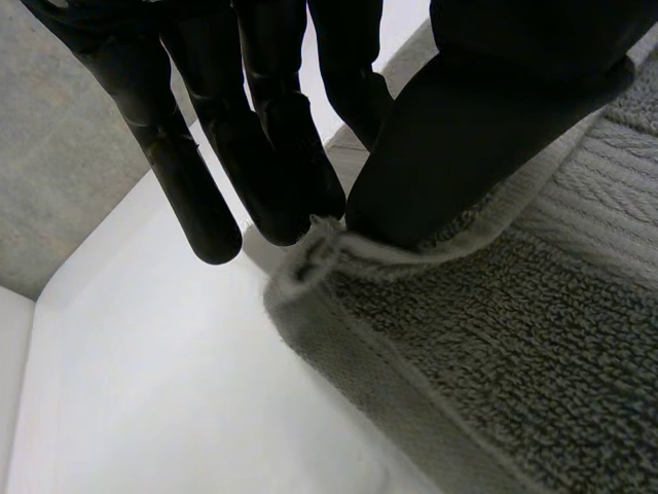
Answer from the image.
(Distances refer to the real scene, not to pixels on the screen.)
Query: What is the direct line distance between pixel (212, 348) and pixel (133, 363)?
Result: Approximately 10.1 cm.
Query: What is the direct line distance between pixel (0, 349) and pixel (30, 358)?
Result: Approximately 3.1 cm.
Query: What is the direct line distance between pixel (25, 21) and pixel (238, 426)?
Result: Approximately 53.9 cm.
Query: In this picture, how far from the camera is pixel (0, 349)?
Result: 45.2 cm from the camera.
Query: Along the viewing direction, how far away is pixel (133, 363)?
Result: Roughly 33.8 cm.
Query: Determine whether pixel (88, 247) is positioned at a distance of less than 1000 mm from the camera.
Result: Yes
